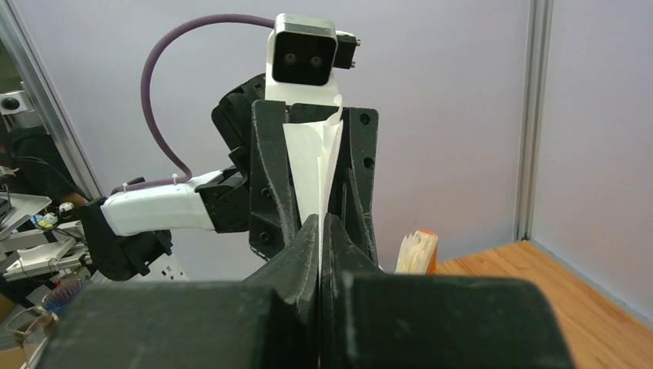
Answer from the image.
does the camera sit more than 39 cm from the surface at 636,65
Yes
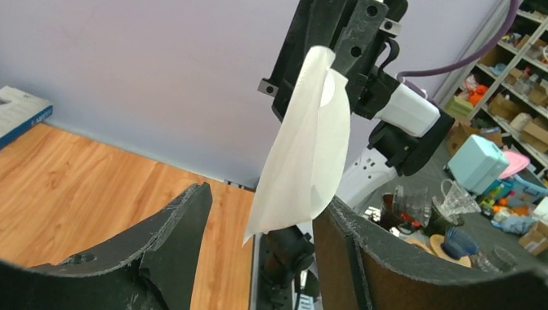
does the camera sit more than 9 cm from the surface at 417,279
No
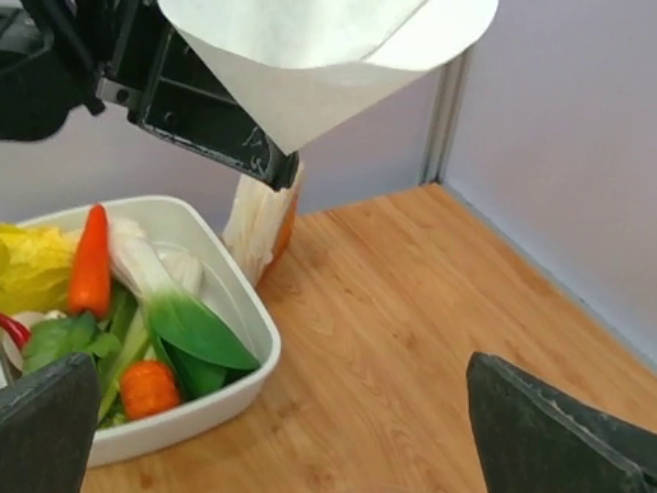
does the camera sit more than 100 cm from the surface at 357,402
No
